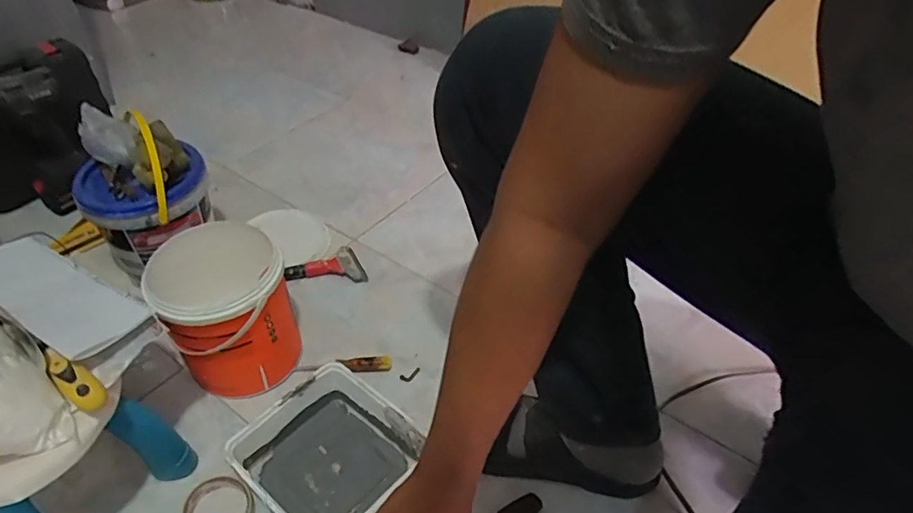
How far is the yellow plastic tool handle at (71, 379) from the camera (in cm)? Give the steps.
Edges: (42, 349), (104, 406)
Actual size ≈ 8.6 cm
Size in the image = √((104 − 42)² + (406 − 349)²) = 84 px
Focal length ≈ 550 px
Depth = focal length × actual size / size in the image = 550 × 8.6 / 84 = 56.3 cm
